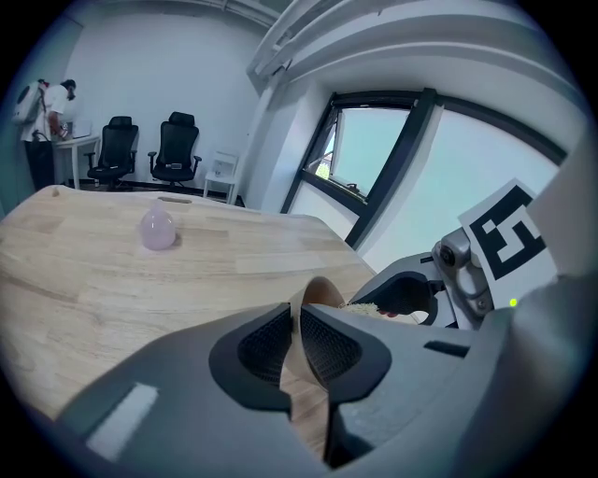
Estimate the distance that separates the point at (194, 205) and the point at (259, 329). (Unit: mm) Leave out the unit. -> 480
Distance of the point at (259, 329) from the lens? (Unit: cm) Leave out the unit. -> 6.8
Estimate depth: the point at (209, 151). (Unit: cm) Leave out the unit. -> 164.3
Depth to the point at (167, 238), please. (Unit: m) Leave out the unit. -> 0.232
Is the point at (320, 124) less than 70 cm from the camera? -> nope
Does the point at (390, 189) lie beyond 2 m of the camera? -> nope
